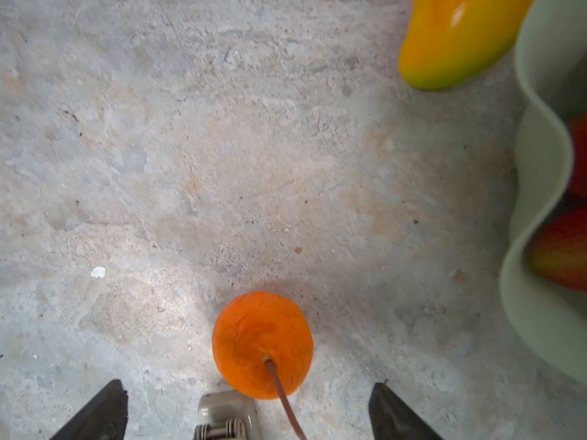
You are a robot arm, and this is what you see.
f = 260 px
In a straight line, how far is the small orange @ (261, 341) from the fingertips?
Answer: The Euclidean distance from the gripper fingertips to the small orange @ (261, 341) is 0.9 inches.
